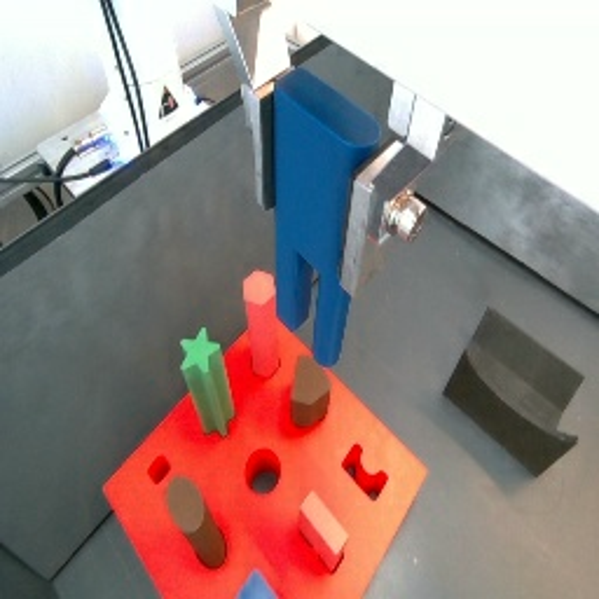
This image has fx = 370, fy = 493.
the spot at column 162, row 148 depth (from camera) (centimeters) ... 46
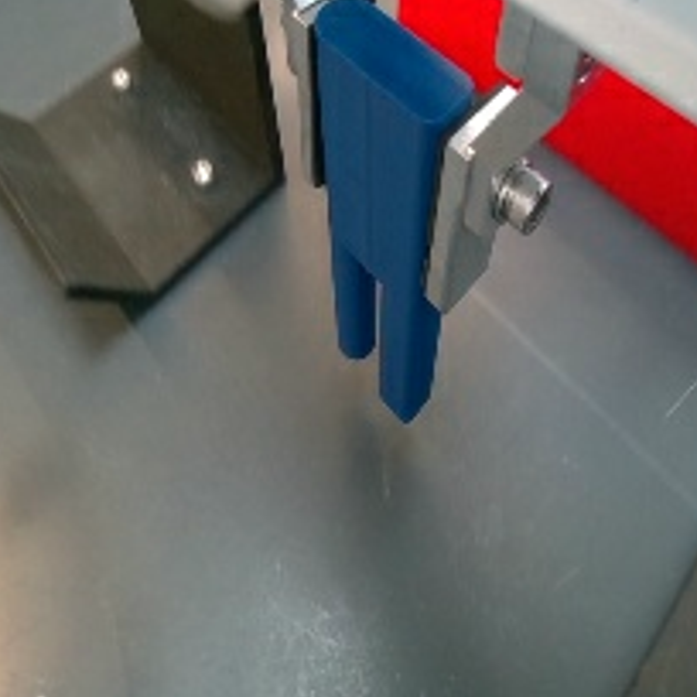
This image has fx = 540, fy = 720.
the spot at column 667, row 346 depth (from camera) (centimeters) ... 22
